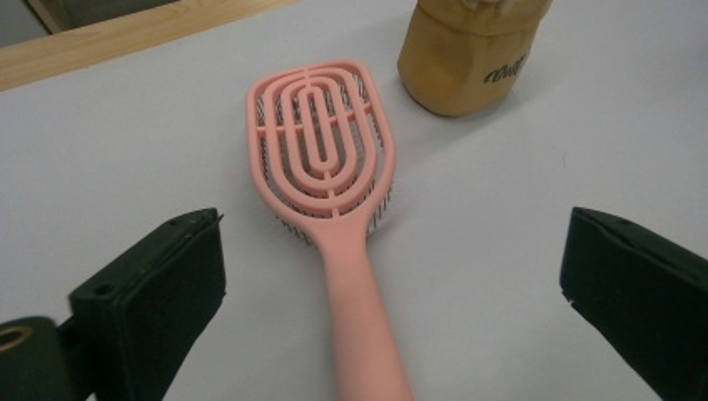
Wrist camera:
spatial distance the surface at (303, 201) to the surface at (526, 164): 5.6in.
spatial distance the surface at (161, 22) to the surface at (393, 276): 12.7in.
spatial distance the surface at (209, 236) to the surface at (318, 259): 4.2in.
